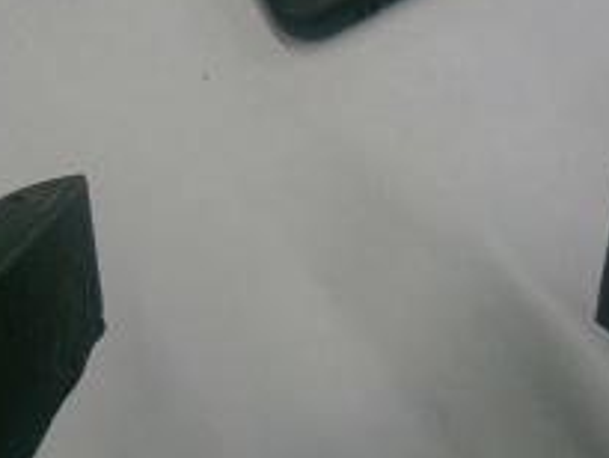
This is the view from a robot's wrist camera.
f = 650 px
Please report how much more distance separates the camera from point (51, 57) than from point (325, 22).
3.2 centimetres

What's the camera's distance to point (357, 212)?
15.3 centimetres

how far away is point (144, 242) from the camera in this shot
16.7 centimetres

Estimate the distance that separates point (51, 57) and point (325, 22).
9.1 centimetres

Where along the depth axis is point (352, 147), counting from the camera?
16.0 centimetres

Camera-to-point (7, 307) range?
7.3 centimetres

